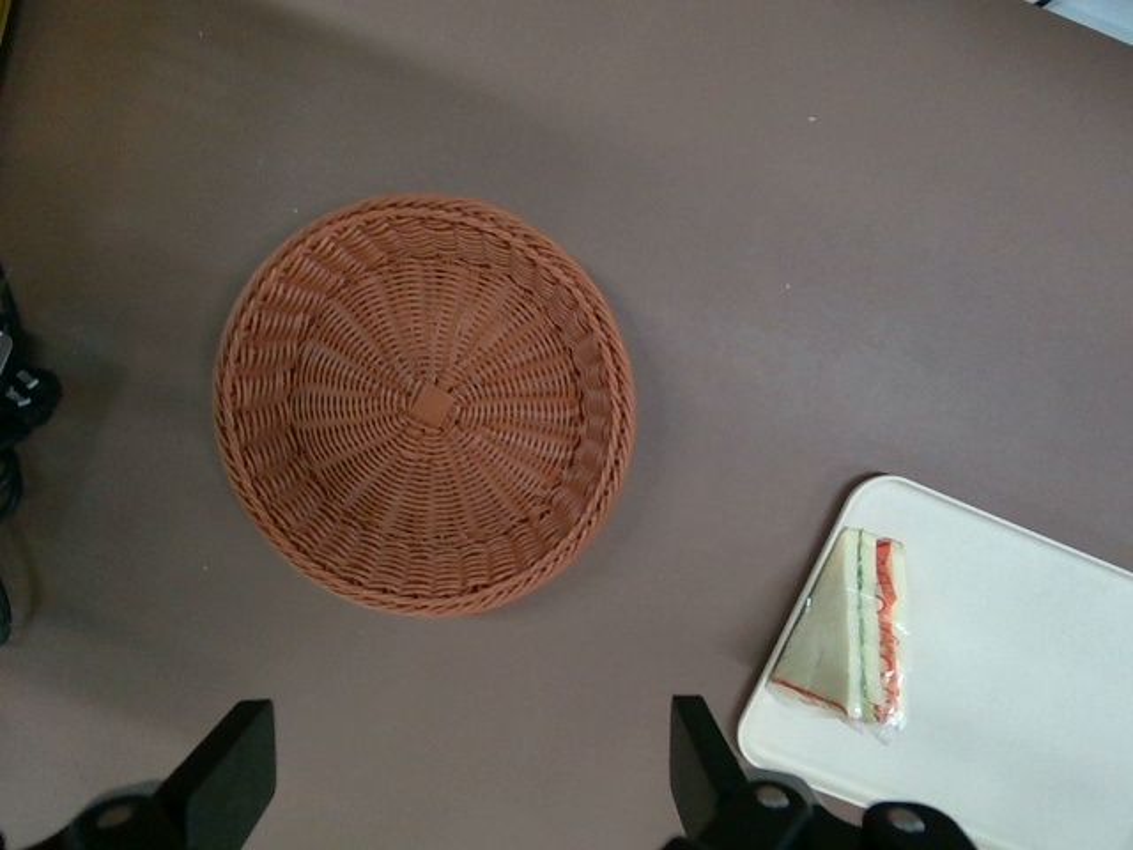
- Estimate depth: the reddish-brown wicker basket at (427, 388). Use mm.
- 513 millimeters.
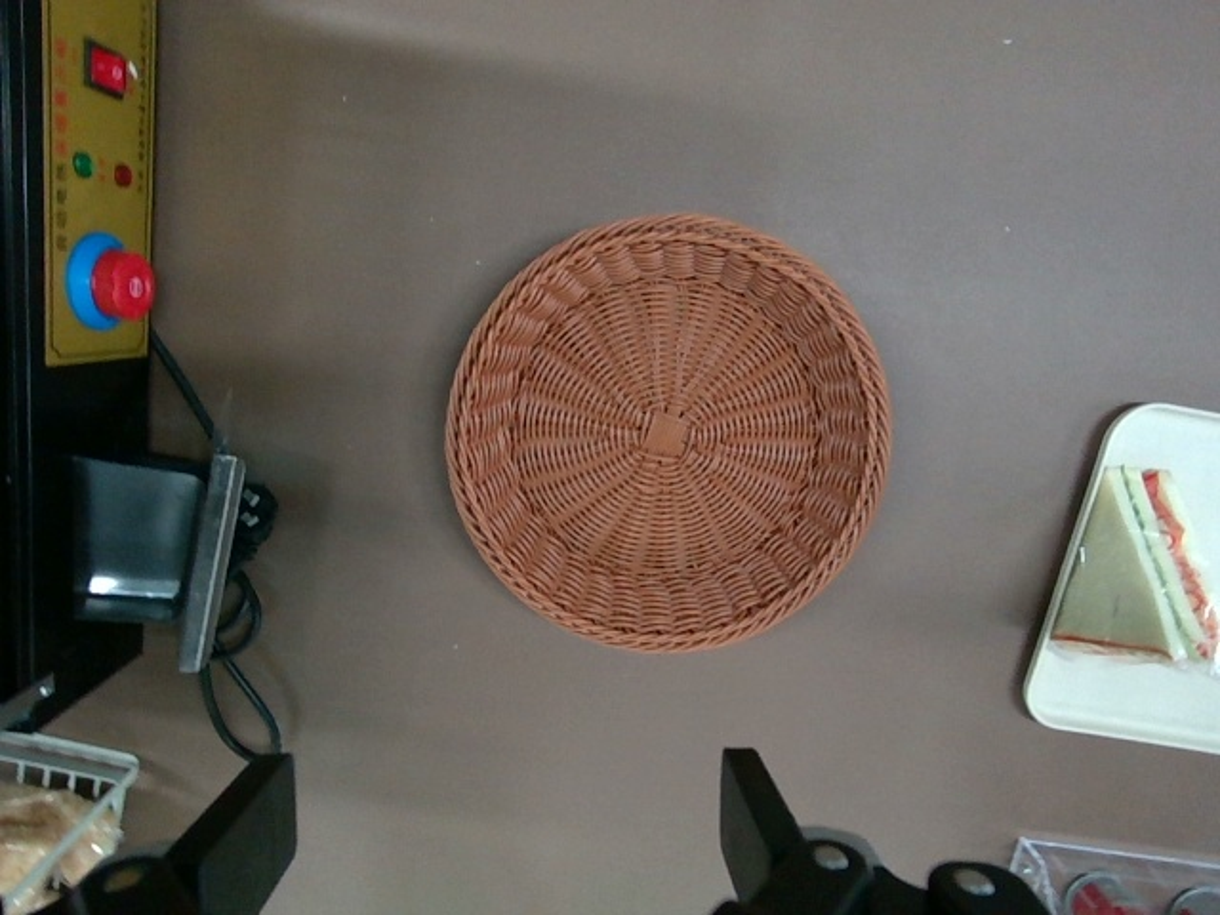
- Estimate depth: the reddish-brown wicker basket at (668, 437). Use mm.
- 530 millimeters.
